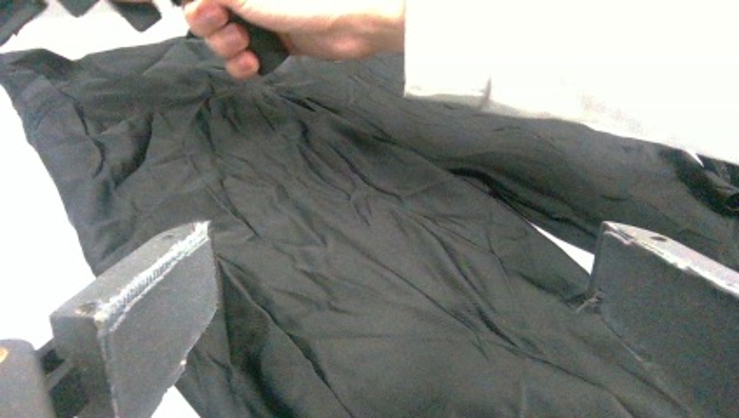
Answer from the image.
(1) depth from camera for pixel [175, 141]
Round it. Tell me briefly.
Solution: About 23 centimetres from the camera.
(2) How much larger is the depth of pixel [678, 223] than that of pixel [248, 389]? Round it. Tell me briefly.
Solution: Something like 13 centimetres.
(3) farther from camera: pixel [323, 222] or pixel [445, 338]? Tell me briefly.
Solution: Pixel [323, 222], by depth.
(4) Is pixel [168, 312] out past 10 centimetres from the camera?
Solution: no
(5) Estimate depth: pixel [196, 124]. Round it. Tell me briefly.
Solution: Roughly 25 centimetres from the viewpoint.
